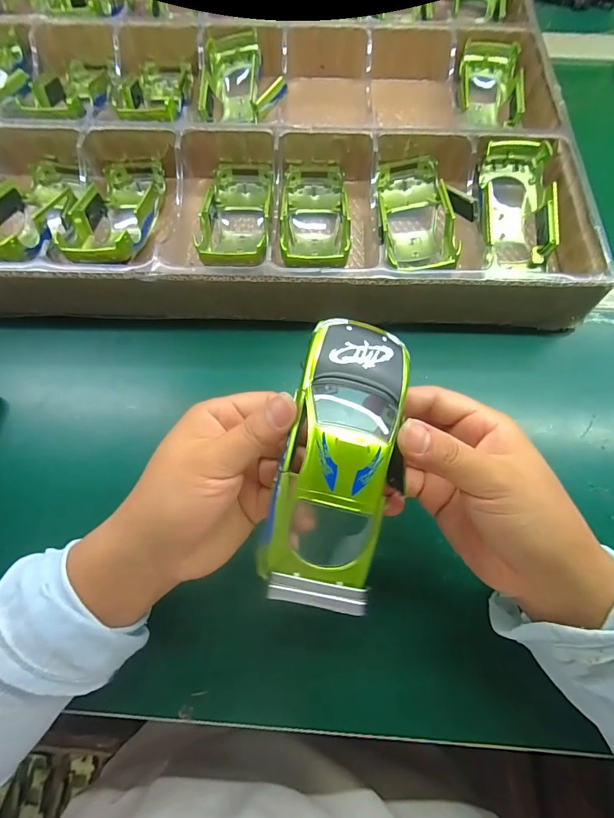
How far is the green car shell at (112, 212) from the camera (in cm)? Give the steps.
Opposite edges: (160, 162), (66, 259)
True size ~ 11.2 cm
Size in the image = sqrt((160 - 66)**2 + (259 - 162)**2) = 135 px
Focal length ~ 390 px
Distance = focal length * true size / size in the image = 390 * 11.2 / 135 = 32.4 cm
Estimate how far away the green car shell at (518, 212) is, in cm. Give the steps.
Opposite edges: (515, 139), (521, 266)
True size ~ 10.6 cm
Size in the image = sqrt((521 - 515)**2 + (266 - 139)**2) = 127 px
Distance = focal length * true size / size in the image = 390 * 10.6 / 127 = 32.6 cm
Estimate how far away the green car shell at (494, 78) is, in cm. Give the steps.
Opposite edges: (490, 41), (490, 126)
True size ~ 8.4 cm
Size in the image = 126 - 41 = 85 px
Distance = focal length * true size / size in the image = 390 * 8.4 / 85 = 38.5 cm
